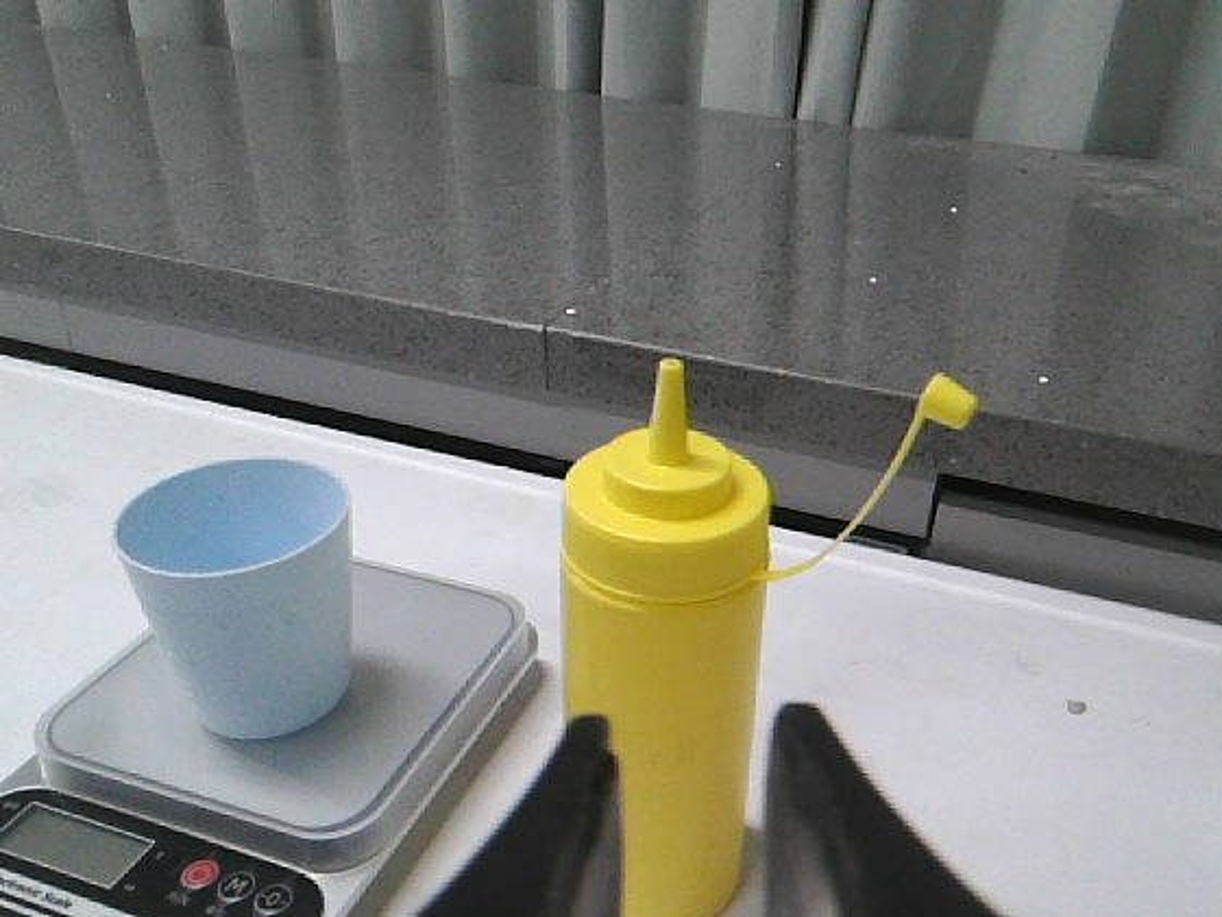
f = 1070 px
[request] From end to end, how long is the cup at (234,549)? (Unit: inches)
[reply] around 3.9 in
